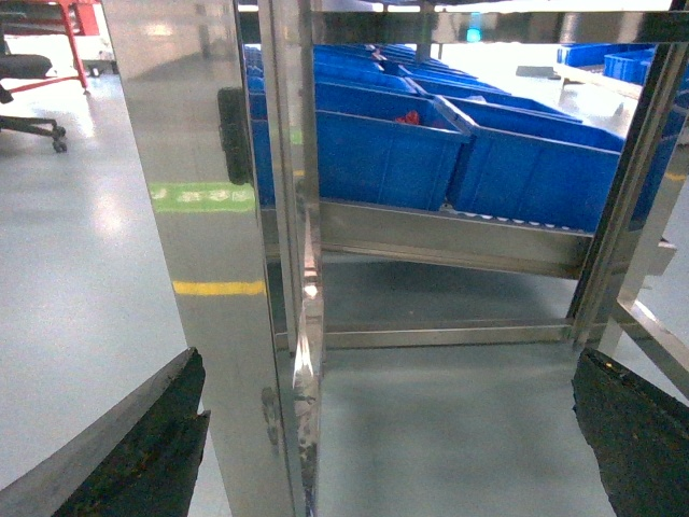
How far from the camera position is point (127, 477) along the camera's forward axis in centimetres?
7.0

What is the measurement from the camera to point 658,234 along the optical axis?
742 millimetres

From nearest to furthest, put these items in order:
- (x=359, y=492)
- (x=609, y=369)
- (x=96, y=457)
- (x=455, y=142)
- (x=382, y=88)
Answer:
(x=96, y=457) < (x=609, y=369) < (x=359, y=492) < (x=455, y=142) < (x=382, y=88)

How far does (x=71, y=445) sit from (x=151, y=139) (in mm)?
98

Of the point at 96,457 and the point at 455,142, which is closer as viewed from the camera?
the point at 96,457

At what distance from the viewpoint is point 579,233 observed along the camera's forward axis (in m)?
0.88

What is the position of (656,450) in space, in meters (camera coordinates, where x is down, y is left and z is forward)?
(0.032, -0.053, 0.075)

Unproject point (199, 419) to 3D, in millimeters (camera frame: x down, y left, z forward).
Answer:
(32, 33, 94)

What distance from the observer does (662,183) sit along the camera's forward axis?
2.269ft

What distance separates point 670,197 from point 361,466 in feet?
2.19

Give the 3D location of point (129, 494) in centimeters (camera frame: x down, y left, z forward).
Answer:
(3.7, 3.6, 7.0)

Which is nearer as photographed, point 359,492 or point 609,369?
point 609,369

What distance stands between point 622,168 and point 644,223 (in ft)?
0.35

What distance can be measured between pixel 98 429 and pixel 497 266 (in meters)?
0.91

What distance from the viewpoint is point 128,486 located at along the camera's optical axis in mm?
70

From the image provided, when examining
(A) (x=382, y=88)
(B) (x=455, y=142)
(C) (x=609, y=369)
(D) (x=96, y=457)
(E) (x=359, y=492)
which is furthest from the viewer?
(A) (x=382, y=88)

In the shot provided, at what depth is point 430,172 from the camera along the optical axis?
0.84 metres

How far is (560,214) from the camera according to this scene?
3.009 feet

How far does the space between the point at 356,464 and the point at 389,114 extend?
2.624ft

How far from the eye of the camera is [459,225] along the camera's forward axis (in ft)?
2.79

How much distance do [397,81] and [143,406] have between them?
4.893 feet

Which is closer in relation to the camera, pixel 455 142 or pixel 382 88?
pixel 455 142

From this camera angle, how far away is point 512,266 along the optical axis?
35.95 inches
